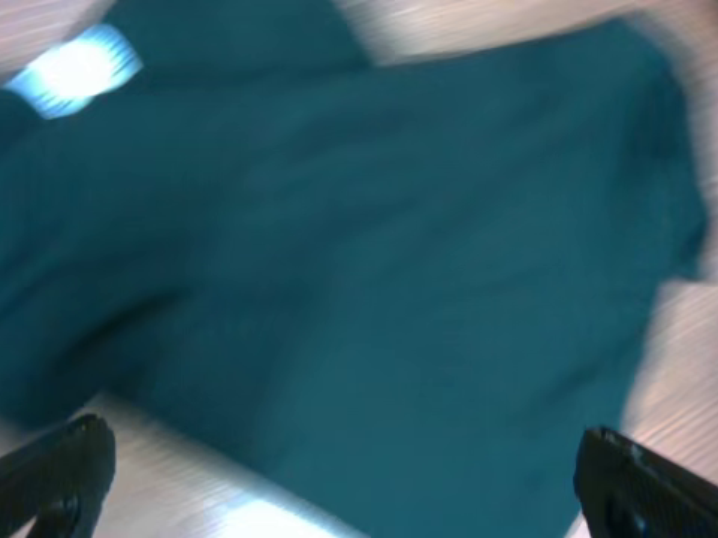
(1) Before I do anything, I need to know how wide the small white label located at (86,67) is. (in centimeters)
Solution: 3.5 centimeters
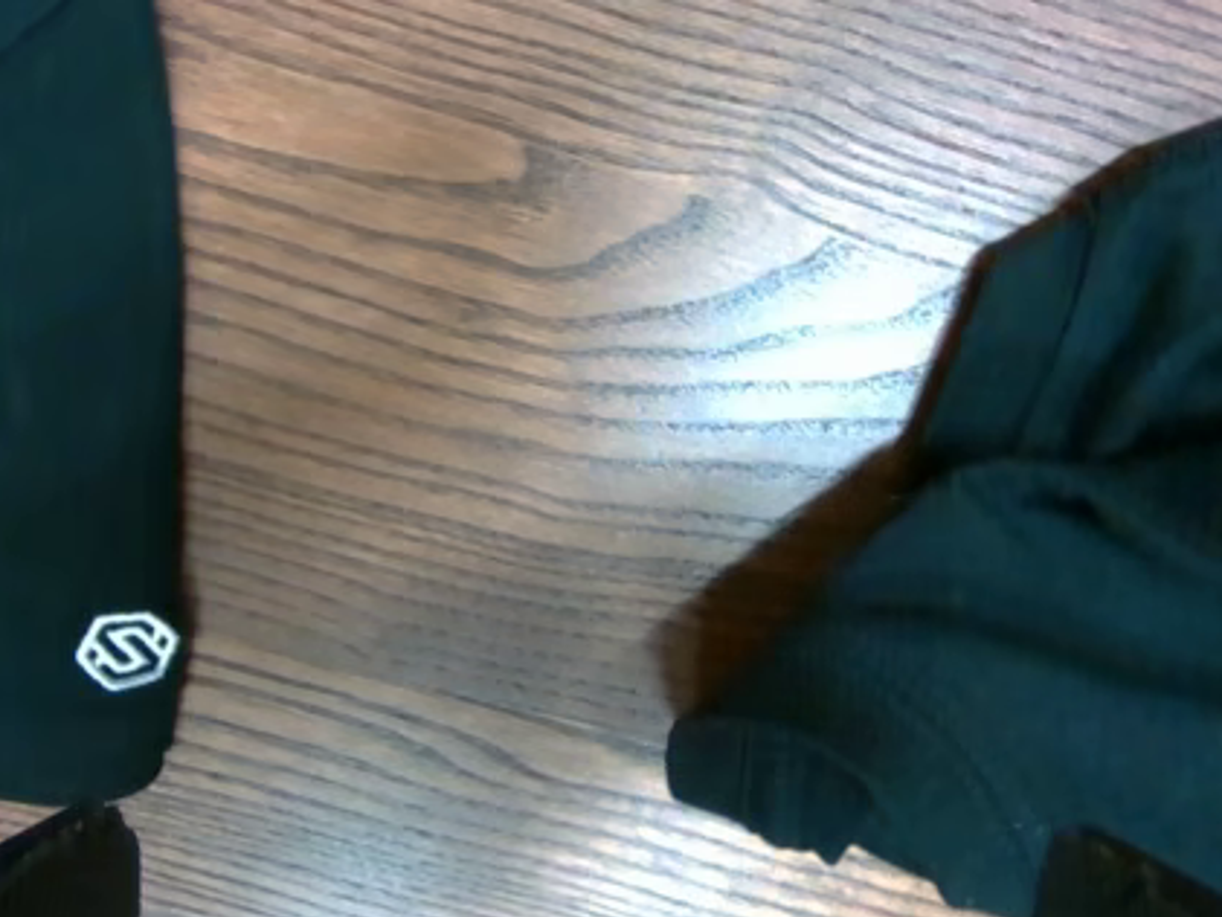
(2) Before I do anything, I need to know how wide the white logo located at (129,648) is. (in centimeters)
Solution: 1.8 centimeters
